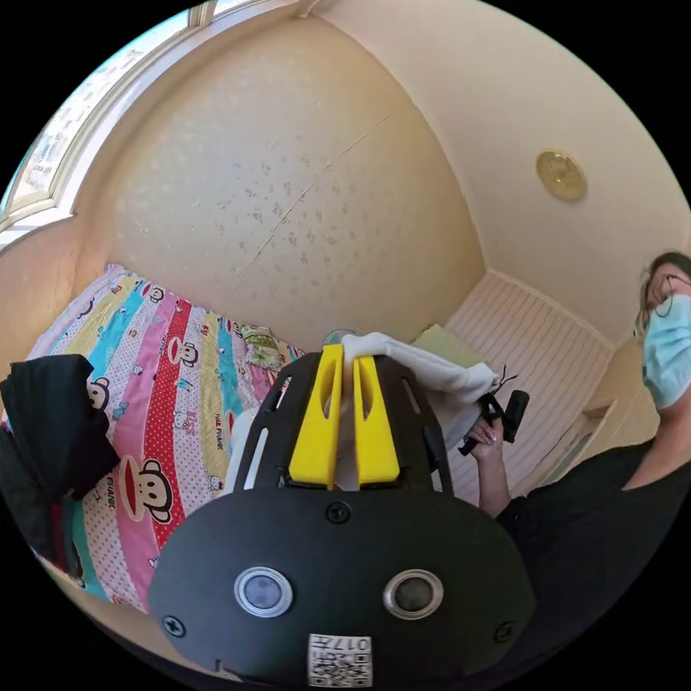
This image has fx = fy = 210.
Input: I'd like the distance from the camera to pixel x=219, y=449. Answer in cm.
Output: 60 cm
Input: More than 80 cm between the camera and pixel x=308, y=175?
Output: Yes
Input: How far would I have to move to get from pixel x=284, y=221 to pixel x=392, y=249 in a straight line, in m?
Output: 0.86 m
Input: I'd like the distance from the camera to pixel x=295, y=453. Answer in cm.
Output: 7 cm
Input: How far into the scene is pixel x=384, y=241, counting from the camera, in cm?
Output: 150 cm
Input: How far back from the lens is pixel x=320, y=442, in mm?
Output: 70 mm
